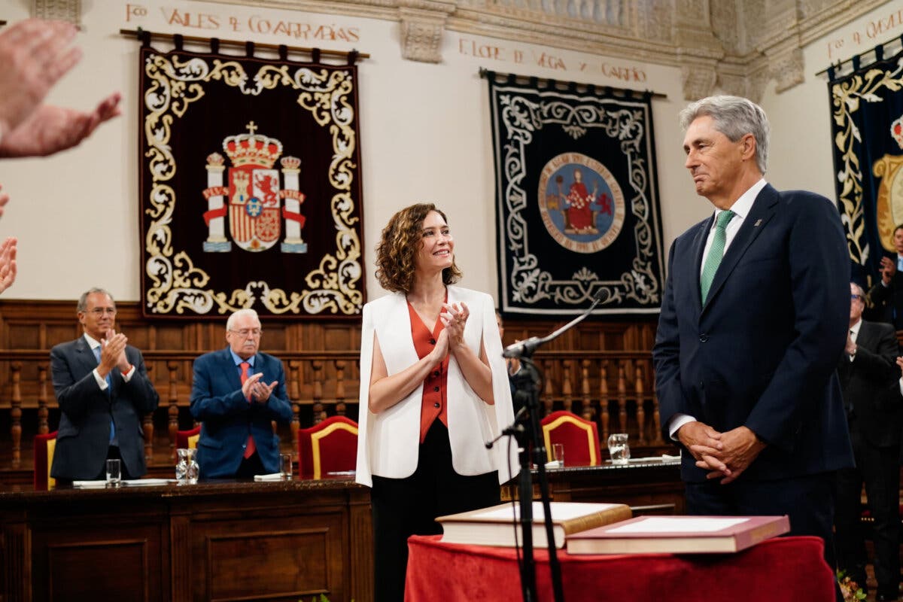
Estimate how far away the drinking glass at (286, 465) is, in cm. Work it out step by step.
Edge pixels: (286, 453), (287, 480)
True size ≈ 13.2 cm
Size in the image = sqrt((287 - 286)^2 + (480 - 453)^2) = 27 px
Focal length ≈ 940 px
Distance = focal length * true size / size in the image = 940 * 13.2 / 27 = 459.6 cm
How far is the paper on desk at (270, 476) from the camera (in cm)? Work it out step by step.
Edge pixels: (254, 479), (283, 476)
True size ≈ 13.6 cm
Size in the image = sqrt((283 - 254)^2 + (479 - 476)^2) = 29 px
Distance = focal length * true size / size in the image = 940 * 13.6 / 29 = 440.8 cm
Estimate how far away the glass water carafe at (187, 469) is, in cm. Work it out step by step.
Edge pixels: (187, 448), (187, 484)
True size ≈ 16.6 cm
Size in the image = 484 - 448 = 36 px
Distance = focal length * true size / size in the image = 940 * 16.6 / 36 = 433.4 cm
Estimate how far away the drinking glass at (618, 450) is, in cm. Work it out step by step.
Edge pixels: (618, 433), (618, 464)
True size ≈ 15.9 cm
Size in the image = 464 - 433 = 31 px
Distance = focal length * true size / size in the image = 940 * 15.9 / 31 = 482.1 cm
